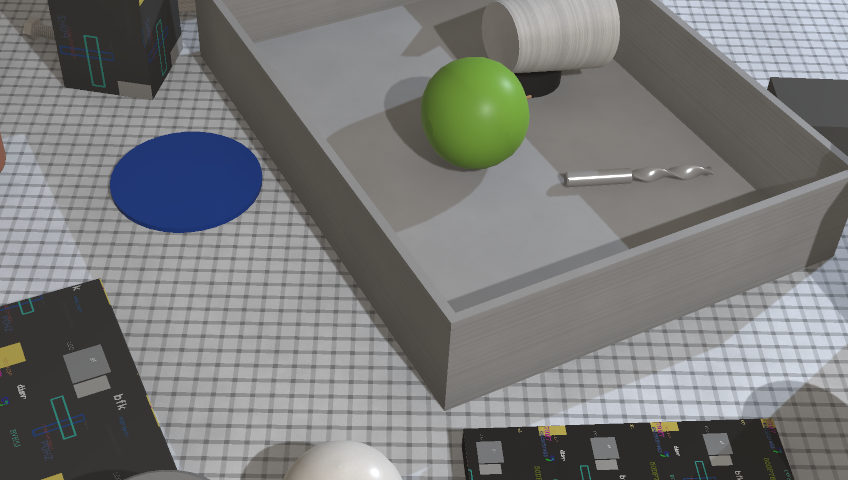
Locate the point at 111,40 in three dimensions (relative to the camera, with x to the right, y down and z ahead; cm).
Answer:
(-22.7, -14.5, 89.1)

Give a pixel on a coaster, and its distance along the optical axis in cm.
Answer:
[186, 182], 84.9 cm

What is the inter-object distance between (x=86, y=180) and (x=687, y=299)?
1.368 feet

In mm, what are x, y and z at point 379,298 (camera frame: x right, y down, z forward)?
(-28, 36, 758)

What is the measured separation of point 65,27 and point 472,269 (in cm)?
35.3

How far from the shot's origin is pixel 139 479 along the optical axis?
0.540 metres

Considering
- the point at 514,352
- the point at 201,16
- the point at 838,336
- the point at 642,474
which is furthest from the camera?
the point at 201,16

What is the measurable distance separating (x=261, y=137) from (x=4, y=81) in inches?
8.40

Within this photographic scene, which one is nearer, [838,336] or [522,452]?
[522,452]

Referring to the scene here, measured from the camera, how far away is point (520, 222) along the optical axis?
834mm

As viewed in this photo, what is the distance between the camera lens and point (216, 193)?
0.842m

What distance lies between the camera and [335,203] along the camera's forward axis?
779 mm

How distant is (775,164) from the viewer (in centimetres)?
84.2

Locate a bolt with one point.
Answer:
(37, 29)

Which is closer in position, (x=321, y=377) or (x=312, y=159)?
(x=321, y=377)

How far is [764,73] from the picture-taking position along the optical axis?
981mm

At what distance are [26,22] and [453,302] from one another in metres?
0.437

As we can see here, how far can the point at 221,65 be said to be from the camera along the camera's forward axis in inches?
36.31

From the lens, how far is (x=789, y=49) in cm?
100.7
